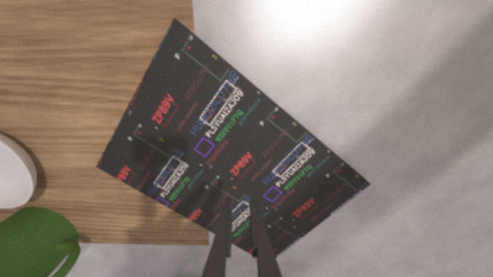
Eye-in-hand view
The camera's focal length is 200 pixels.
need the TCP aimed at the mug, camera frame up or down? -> Down
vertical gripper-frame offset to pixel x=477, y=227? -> Down: 11.4 centimetres
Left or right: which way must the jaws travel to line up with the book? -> Left
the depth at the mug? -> 19.3 centimetres
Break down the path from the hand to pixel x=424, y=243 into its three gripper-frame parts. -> Right: 24.4 centimetres, then down: 14.4 centimetres, then forward: 7.5 centimetres
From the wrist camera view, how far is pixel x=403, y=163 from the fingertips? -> 19.7 centimetres
